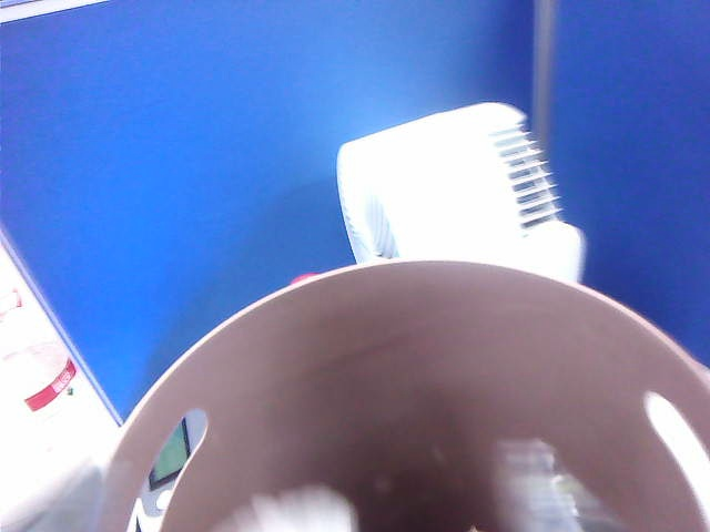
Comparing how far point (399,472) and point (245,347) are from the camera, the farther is point (399,472).
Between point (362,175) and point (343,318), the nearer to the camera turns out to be point (343,318).
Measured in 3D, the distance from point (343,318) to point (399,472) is four inches.
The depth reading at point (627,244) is twenty-two inches.
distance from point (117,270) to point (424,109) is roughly fifteen inches
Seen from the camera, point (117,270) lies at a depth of twenty-one inches.
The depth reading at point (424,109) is twenty-three inches.
